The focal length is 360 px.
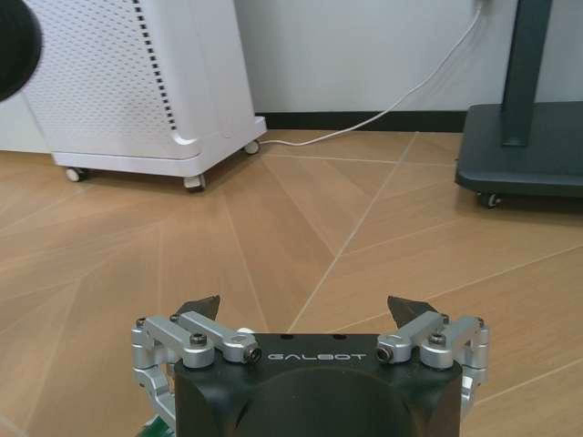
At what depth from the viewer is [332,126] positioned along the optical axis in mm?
1151

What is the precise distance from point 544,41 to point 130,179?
997mm

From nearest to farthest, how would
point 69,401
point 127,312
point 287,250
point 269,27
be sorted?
point 69,401 → point 127,312 → point 287,250 → point 269,27

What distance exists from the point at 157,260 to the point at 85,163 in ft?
1.756

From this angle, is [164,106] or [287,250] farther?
[164,106]

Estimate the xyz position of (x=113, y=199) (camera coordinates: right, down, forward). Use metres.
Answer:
(-0.452, -0.056, 0.925)

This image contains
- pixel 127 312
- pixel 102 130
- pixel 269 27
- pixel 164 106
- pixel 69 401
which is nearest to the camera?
pixel 69 401

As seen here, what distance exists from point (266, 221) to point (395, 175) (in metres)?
0.324

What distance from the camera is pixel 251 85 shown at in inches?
48.12

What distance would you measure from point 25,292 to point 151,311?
27.4 cm

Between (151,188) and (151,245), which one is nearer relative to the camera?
(151,245)

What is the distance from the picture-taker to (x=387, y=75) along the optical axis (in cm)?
100.4

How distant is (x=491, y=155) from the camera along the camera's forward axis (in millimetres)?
621

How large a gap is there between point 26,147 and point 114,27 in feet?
2.319

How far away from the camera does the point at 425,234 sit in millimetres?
599

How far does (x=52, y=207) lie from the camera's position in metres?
0.940

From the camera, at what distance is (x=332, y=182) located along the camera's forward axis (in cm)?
82.9

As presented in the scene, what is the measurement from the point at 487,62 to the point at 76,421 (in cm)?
106.9

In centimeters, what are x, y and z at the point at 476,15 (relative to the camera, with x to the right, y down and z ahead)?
(44.7, -48.5, 83.3)

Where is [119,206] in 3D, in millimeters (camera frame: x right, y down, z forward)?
(-416, -38, 884)

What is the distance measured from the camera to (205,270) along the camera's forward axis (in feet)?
1.962

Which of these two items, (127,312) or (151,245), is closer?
(127,312)

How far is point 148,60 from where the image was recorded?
27.63 inches
